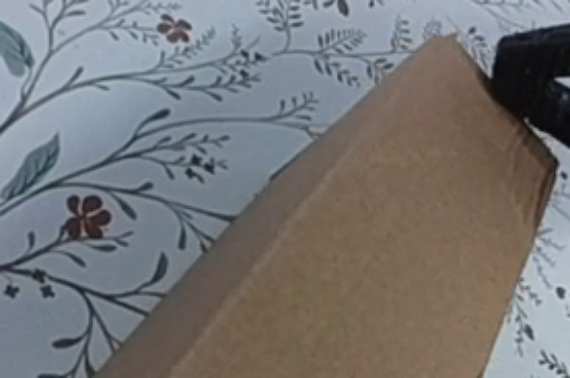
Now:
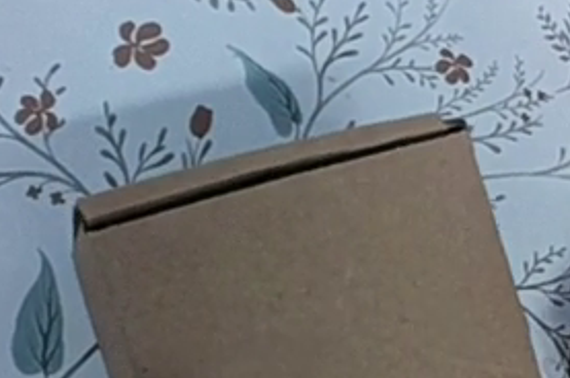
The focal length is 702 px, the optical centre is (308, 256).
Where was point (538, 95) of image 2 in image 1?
[255, 56]
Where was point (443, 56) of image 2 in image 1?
[164, 20]
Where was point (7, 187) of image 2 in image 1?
out of view
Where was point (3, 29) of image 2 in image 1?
out of view
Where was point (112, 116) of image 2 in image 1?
out of view
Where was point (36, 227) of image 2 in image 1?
out of view
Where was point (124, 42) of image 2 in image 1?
out of view
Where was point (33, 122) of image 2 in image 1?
out of view
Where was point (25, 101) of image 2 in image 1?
out of view
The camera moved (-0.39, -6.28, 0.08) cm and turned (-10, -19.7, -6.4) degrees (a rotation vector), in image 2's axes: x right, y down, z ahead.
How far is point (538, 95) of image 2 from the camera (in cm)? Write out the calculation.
Same point in image 1: (255, 56)
Lens distortion: too large to triangulate
Estimated depth ≈ 24.1 cm
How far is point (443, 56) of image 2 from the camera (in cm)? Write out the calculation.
Same point in image 1: (164, 20)
Lens distortion: too large to triangulate
Estimated depth ≈ 22.9 cm
